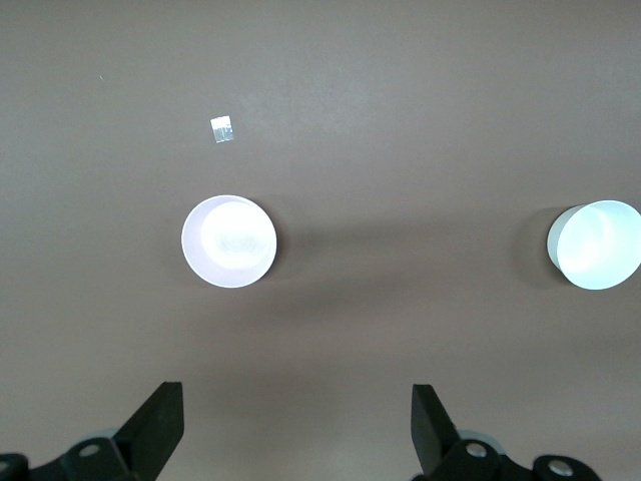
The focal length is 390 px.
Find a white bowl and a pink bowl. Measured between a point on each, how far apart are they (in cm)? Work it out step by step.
White bowl: pixel (596, 246), depth ≈ 53.0 cm
Pink bowl: pixel (228, 242), depth ≈ 52.6 cm
Offset across the image ≈ 50.4 cm
Depth offset = 53.0 - 52.6 = 0.4 cm
Distance = √(offset across the image² + depth offset²) = √(50.4² + 0.4²) = 50.4 cm
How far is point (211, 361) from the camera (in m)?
0.57
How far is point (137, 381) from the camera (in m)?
0.58
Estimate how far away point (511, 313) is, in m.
0.56
